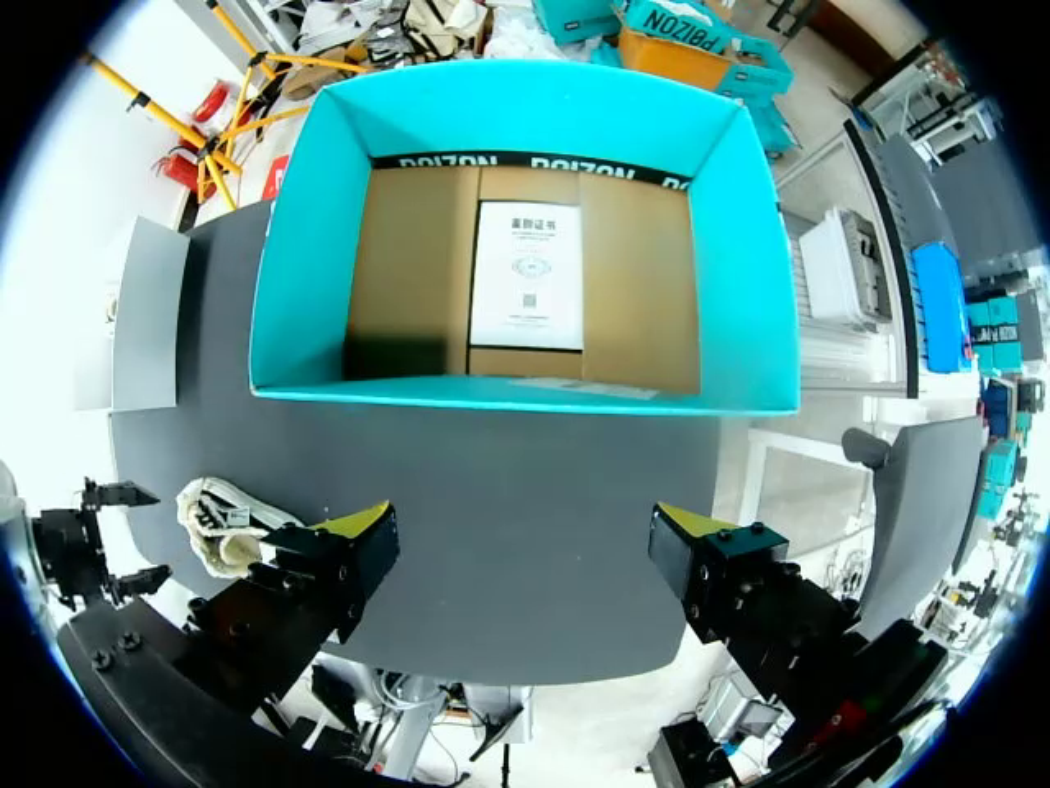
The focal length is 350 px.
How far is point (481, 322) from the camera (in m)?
0.34
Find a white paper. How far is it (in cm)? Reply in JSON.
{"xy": [527, 304], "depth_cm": 34.5}
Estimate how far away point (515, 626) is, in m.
0.35
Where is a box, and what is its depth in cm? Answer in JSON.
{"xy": [691, 146], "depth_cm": 26.3}
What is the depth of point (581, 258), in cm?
34.4
